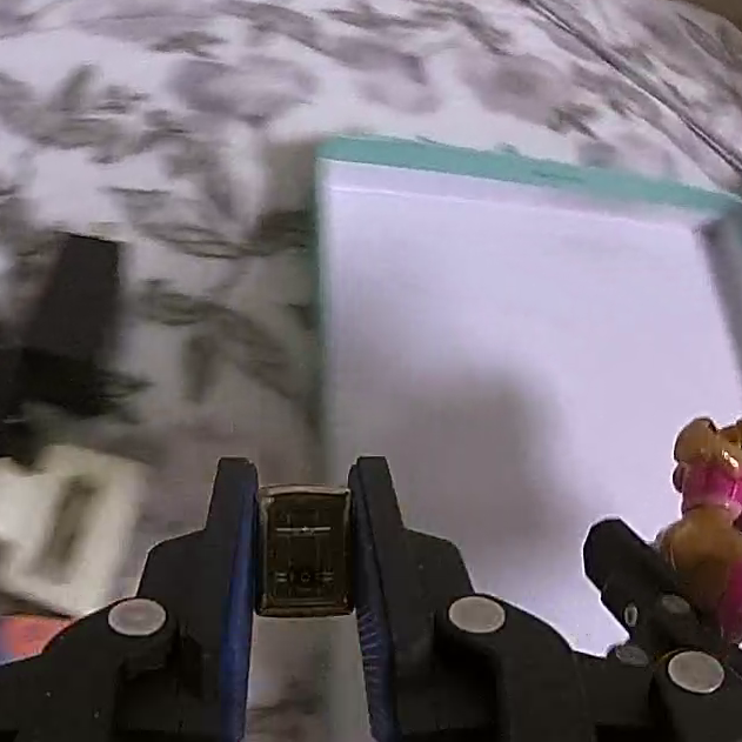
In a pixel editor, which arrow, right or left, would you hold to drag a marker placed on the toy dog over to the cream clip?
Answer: Left.
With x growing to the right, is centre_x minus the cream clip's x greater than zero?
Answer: Yes.
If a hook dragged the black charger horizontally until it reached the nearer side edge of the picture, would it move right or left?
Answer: Left.
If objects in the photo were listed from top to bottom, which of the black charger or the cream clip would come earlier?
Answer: The black charger.
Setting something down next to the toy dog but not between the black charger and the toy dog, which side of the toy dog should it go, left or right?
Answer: Right.
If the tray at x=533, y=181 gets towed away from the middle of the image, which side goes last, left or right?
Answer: Left.
